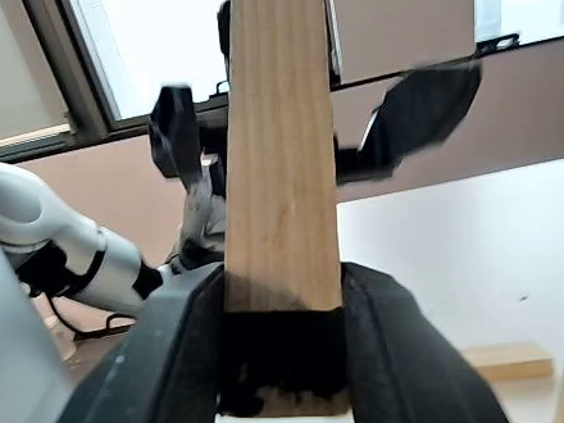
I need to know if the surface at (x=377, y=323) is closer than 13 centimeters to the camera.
yes

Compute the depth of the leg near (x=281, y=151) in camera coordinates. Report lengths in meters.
0.106 meters

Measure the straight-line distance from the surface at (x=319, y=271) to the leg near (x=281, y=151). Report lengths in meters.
0.035 meters

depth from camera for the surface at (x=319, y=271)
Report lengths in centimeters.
9.1 centimeters

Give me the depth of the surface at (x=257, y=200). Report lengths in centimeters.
10.1 centimeters

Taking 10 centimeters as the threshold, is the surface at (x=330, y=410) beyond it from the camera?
no

